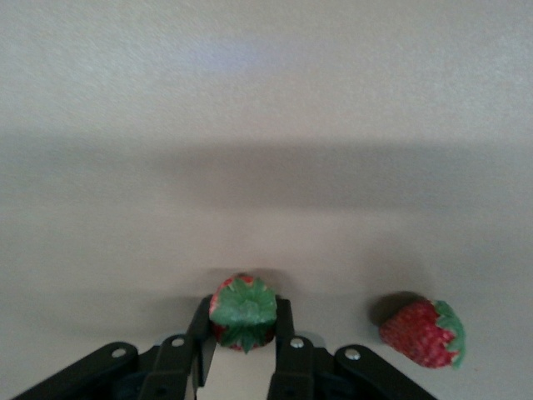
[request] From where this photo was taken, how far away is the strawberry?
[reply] 134 mm
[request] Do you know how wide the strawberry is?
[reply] 28 mm
